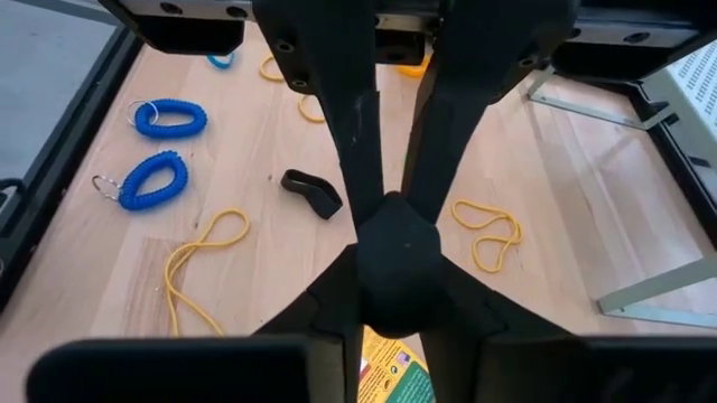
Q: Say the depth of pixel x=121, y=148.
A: Approximately 30.2 centimeters.
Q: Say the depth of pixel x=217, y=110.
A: Approximately 35.0 centimeters.
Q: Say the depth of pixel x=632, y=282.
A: Approximately 39.5 centimeters.
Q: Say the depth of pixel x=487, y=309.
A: Approximately 6.8 centimeters.
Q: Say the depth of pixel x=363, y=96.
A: Approximately 9.4 centimeters.
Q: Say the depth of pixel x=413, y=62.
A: Approximately 12.8 centimeters.
